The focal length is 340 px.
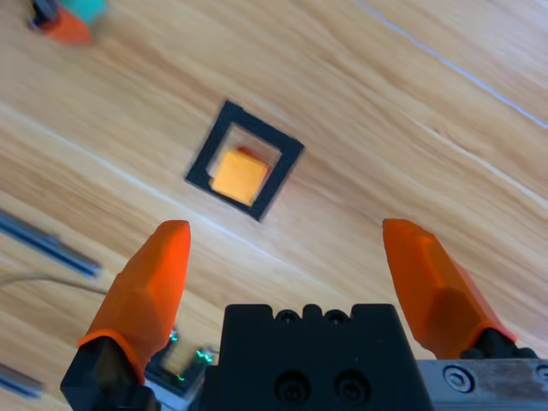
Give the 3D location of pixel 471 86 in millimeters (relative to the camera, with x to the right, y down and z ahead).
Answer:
(216, -138, 363)

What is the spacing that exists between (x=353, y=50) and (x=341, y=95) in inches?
1.87

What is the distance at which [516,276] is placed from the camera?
40.6 centimetres

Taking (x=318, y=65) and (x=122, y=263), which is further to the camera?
(x=122, y=263)

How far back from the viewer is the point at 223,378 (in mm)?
67

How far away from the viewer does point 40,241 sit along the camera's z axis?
1.265 feet

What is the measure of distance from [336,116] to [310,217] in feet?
0.385

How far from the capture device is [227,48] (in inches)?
14.15

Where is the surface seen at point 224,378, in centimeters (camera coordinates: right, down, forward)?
(-1.0, 3.3, 6.7)

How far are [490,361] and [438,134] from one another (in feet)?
1.144

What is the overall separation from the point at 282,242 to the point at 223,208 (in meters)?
0.080

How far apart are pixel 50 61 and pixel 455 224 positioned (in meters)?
0.494

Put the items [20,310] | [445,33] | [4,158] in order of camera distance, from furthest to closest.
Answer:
[20,310]
[4,158]
[445,33]

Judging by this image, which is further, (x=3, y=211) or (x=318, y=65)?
(x=3, y=211)

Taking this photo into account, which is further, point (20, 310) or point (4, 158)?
point (20, 310)

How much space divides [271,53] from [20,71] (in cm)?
27.6

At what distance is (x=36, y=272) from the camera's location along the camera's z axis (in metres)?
0.408

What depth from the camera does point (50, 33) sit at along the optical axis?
13.54 inches

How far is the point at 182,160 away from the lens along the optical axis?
0.382 meters

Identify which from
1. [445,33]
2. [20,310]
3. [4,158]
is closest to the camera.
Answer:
[445,33]

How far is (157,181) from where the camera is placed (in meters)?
0.387

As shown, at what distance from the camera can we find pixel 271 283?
16.13 inches

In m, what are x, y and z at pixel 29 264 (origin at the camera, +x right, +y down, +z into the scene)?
(-0.299, 0.063, 0.405)
